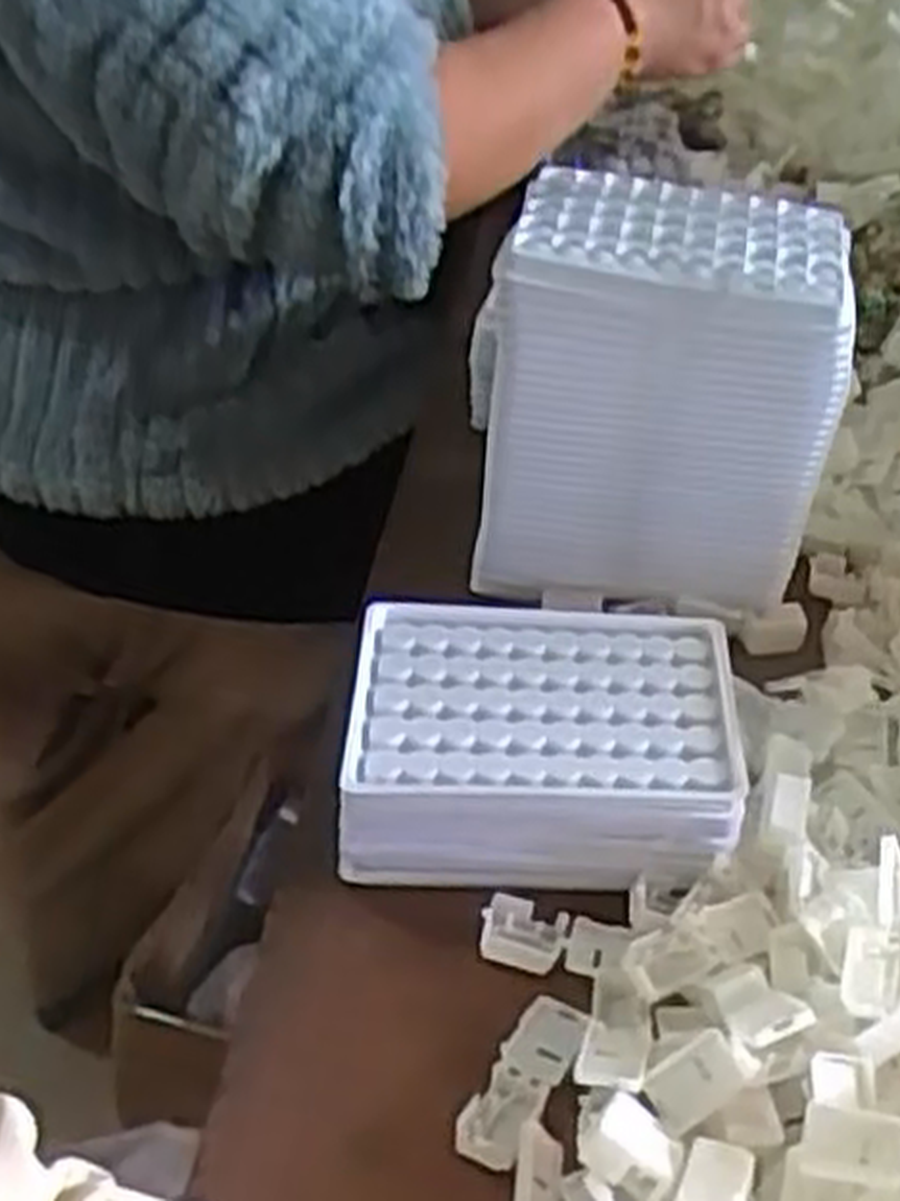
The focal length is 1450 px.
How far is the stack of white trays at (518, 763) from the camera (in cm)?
50.3
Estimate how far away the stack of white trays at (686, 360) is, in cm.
57.5
